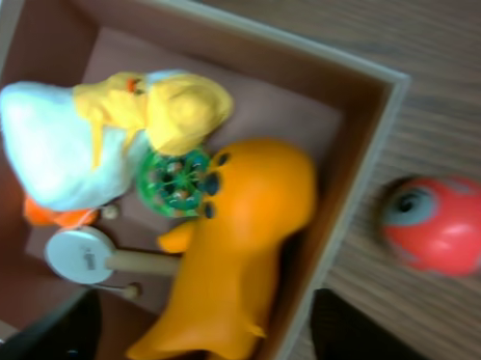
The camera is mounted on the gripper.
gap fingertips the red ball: 0.154 meters
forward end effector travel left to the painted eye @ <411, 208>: 0.097 meters
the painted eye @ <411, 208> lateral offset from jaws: 0.120 meters to the right
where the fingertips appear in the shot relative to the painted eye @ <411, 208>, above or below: below
